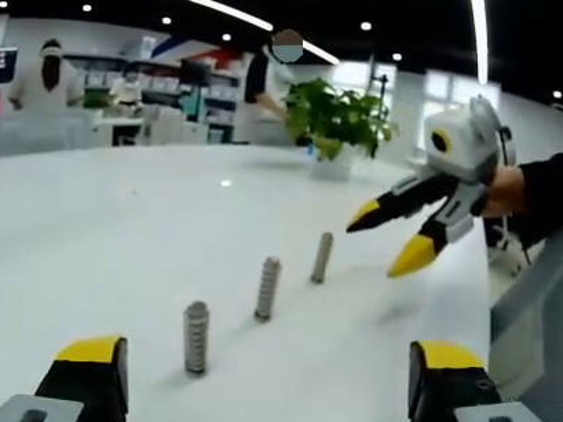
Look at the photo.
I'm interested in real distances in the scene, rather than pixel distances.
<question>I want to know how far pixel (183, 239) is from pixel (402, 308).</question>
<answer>approx. 28.3 centimetres</answer>
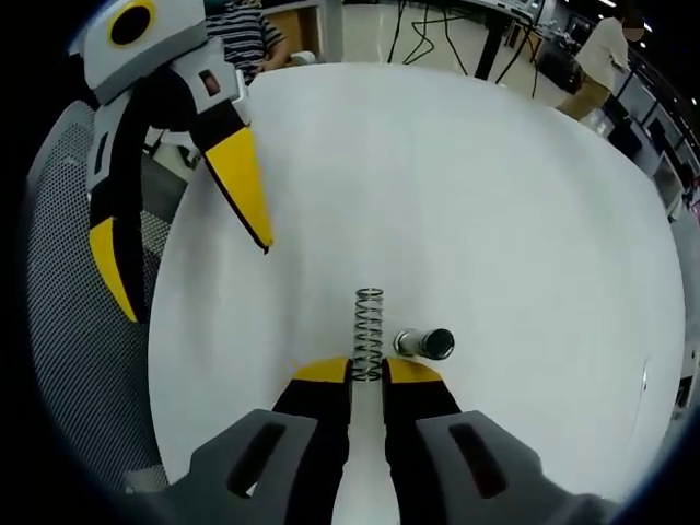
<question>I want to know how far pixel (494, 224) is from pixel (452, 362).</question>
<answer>approx. 10.7 centimetres</answer>
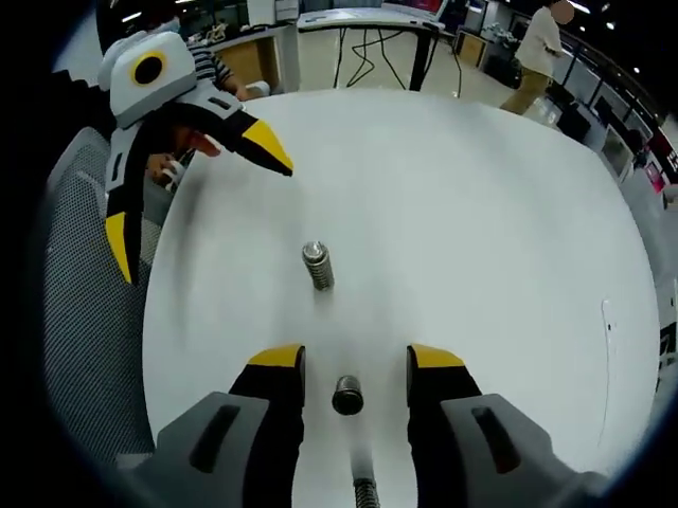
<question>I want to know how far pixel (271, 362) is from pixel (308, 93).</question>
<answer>approx. 41.8 centimetres</answer>
